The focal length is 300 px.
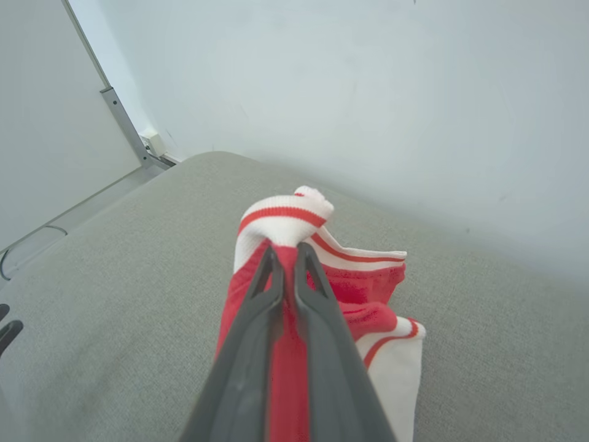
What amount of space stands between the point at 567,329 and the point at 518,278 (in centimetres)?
7.3

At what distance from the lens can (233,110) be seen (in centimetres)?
78.2

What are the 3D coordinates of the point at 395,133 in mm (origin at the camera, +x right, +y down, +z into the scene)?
(173, -149, 520)

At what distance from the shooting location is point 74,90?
0.988m

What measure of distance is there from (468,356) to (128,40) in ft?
3.751

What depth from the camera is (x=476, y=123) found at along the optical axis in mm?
430

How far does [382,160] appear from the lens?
22.28 inches

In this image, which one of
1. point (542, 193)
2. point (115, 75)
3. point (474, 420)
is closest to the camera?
point (474, 420)

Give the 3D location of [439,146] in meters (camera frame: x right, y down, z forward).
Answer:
(0.231, -0.119, 0.482)

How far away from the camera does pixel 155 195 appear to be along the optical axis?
0.579 metres

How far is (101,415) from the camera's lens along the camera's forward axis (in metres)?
0.298

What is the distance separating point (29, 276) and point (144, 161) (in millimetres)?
819

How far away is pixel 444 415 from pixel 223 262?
0.996ft

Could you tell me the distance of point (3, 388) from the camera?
0.343 metres

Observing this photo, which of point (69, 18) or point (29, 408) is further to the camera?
point (69, 18)

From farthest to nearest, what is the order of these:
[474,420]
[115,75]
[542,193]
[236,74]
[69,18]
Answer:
[115,75] > [69,18] > [236,74] > [542,193] > [474,420]

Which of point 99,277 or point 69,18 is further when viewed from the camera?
point 69,18

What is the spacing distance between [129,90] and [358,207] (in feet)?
3.346

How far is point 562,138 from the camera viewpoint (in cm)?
37.0

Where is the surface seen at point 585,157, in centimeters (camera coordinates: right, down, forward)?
(36.5, -8.1, 36.3)

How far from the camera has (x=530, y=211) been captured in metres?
0.439

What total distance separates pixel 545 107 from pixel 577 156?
7.5 centimetres

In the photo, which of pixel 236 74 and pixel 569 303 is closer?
pixel 569 303
